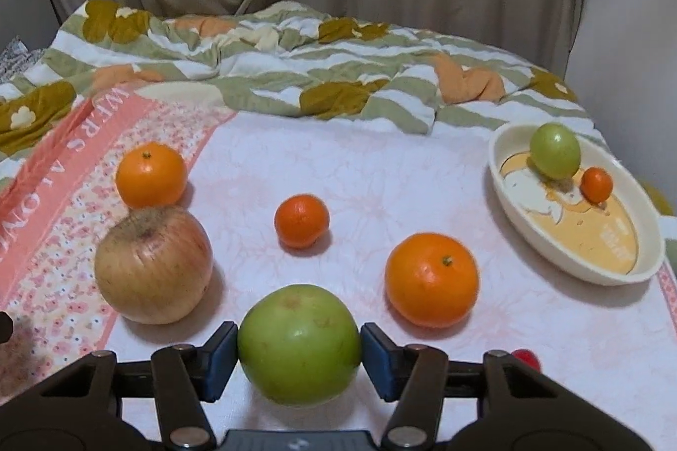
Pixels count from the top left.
Operator: Relative to the larger orange at 432,279, is the green apple at 299,343 on the left or the right in the image?
Robot: left
Operator: To reach the green apple at 299,343, which is stationary, would the small mandarin at 301,221 move closer to the camera or farther from the camera?
Robot: closer
Operator: Direction check: does moving the big russet apple at 154,264 to the small mandarin at 301,221 mean going left or right in the image?
Robot: right
Operator: Is the green apple at 299,343 too wide relative to a 3 centimetres gripper opening?
Robot: yes
Operator: Direction check: does moving the cream dish at 590,269 to the green apple at 299,343 mean going left or right in the image?
Robot: left
Operator: Quick one: is the green apple at 299,343 closer to the lens than the green fruit at 555,150, or farther?
Robot: closer
Operator: The green fruit at 555,150 stays put; if you carried the green apple at 299,343 there, would you move it right or left across the image?
Robot: right
Operator: So the gripper opens to 2 centimetres. Is the small mandarin at 301,221 narrow enough for it?
Robot: no
